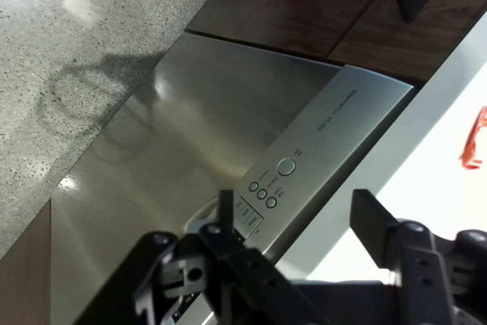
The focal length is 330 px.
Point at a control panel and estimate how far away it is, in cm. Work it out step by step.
Location: (323, 136)
Endpoints: (244, 238), (377, 75)
Span in the image = √((377 − 244)² + (238 − 75)²) = 210 px
Actual span ≈ 23.1 cm
Depth = focal length × actual span ÷ span in the image = 330 × 23.1 ÷ 210 = 36.3 cm
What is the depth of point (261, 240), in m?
0.34
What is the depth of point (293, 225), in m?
0.34
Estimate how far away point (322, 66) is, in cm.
44.5
